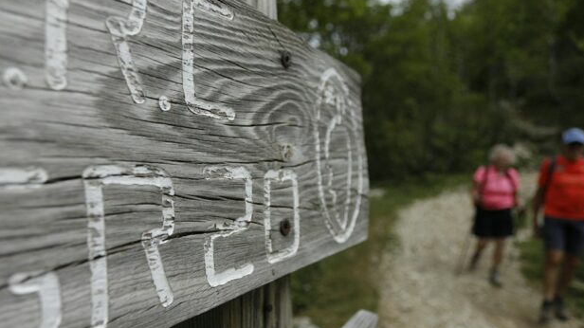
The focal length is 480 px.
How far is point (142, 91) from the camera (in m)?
1.259
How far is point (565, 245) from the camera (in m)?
4.355
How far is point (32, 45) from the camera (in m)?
1.150
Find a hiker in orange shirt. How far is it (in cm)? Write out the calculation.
Location: (565, 215)
Opposite edges: (546, 321), (578, 128)
Span in pixels = sqrt((578 - 546)**2 + (321 - 128)**2) = 196 px
Real span ~ 176.0 cm
Distance from the camera = focal length * real span / span in pixels = 480 * 176.0 / 196 = 431.0 cm
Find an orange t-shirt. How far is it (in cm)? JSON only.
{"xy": [570, 186], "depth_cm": 423.1}
